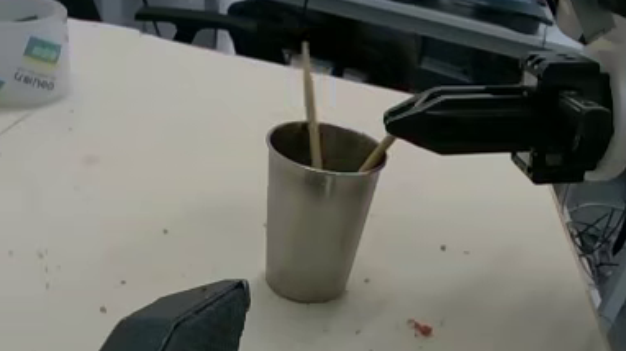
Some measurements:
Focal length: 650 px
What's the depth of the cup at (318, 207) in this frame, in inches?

13.1 in

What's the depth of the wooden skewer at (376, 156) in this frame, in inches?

13.2 in

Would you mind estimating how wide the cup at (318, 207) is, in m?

0.052 m

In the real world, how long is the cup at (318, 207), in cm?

9.8 cm

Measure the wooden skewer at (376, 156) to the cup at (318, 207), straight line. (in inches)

1.6 in

